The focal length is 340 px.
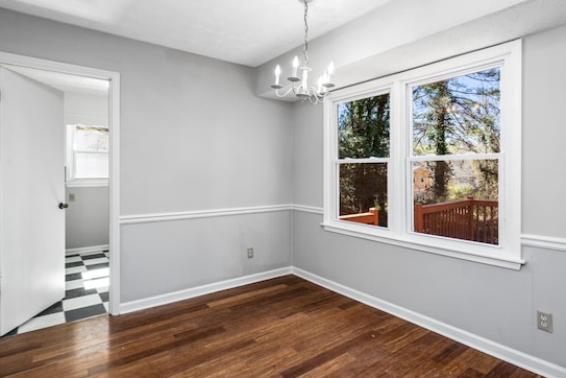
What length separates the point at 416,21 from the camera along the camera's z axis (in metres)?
2.23

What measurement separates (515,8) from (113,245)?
3.41 m

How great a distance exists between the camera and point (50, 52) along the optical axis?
2.68 metres

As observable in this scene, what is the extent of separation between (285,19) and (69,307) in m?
3.28

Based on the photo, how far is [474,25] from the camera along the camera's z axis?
203 centimetres

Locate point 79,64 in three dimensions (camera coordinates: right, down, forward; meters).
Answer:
(-1.73, -1.06, 2.81)

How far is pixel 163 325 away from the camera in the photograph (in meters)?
2.87

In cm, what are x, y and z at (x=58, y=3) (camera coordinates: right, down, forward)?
(-164, -136, 240)

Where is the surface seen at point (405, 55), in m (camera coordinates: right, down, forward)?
(0.94, -1.02, 2.54)

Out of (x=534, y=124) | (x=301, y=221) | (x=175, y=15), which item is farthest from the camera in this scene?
(x=301, y=221)

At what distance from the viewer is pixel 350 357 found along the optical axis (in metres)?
2.37

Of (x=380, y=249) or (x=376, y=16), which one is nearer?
(x=376, y=16)

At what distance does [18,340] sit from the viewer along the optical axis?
8.43 ft

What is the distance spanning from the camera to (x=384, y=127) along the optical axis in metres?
3.19

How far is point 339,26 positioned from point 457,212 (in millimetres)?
1803

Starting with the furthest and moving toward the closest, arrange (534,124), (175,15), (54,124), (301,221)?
(301,221)
(54,124)
(175,15)
(534,124)

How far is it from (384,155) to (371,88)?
65cm

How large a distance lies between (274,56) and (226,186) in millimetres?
1482

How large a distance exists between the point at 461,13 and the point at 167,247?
3.06 metres

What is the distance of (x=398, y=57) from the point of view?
102 inches

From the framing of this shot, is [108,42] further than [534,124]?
Yes

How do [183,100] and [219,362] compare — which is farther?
[183,100]

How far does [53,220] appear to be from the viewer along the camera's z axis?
3.18m
